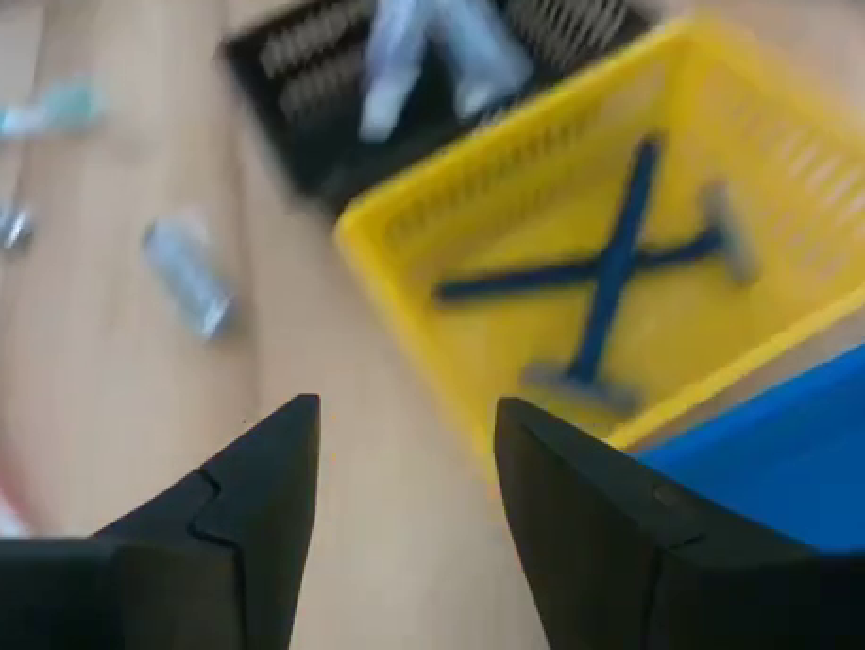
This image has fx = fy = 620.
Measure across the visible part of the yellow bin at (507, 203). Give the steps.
Physical size: about 15.2 cm
Edges: (420, 368), (837, 112)
Size in pixels = sqrt((837 - 420)^2 + (368 - 112)^2) = 489 px
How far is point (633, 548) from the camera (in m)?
0.063
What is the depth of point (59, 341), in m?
0.293
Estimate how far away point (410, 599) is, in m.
0.206
